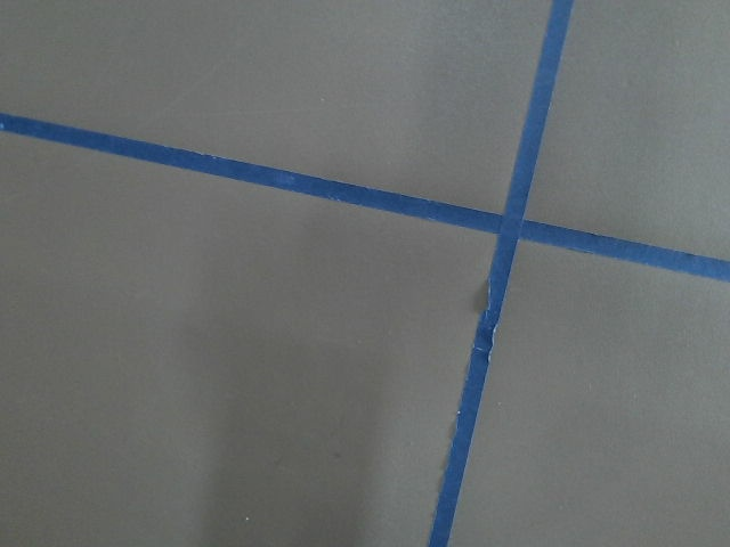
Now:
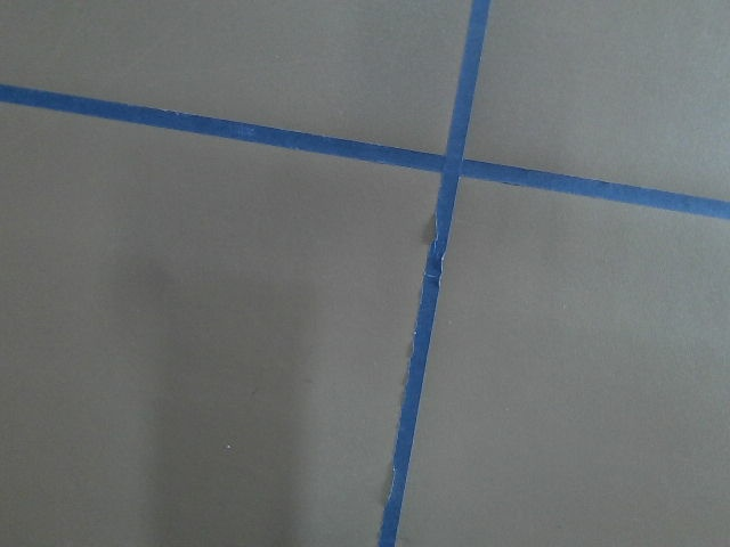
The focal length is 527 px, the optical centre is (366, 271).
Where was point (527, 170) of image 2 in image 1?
[598, 236]
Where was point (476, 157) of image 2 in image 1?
[538, 219]
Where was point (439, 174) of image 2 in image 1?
[495, 236]
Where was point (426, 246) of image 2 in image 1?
[476, 315]
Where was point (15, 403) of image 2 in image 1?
[31, 452]
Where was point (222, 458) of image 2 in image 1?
[239, 532]
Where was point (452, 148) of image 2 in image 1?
[511, 208]
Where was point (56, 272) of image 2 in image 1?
[81, 318]
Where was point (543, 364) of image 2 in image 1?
[606, 459]
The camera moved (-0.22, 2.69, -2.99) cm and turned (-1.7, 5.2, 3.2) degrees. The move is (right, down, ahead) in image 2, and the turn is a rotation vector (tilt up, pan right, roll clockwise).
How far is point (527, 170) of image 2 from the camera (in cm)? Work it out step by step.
Same point in image 1: (598, 236)
Lens distortion: small
Corrected for the turn = (598, 236) rotated by (1.7, -5.2, -3.2) degrees = (541, 211)
Shift in y = 211 - 170 = 41 px
Pixels from centre = 211 - 271 = -60 px
Depth = (focal length * move down - pixels from centre * move ahead) / shift = (527 * 2.69 - (-60) * (-2.99)) / 41 = (1417.63 - 179.4) / 41 = 1238.23 / 41 = 30.2 cm
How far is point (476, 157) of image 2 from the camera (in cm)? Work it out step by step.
Same point in image 1: (538, 219)
Lens distortion: small
Corrected for the turn = (538, 219) rotated by (1.7, -5.2, -3.2) degrees = (483, 197)
Shift in y = 197 - 157 = 40 px
Pixels from centre = 197 - 271 = -74 px
Depth = (focal length * move down - pixels from centre * move ahead) / shift = (527 * 2.69 - (-74) * (-2.99)) / 40 = (1417.63 - 221.26) / 40 = 1196.37 / 40 = 29.9 cm
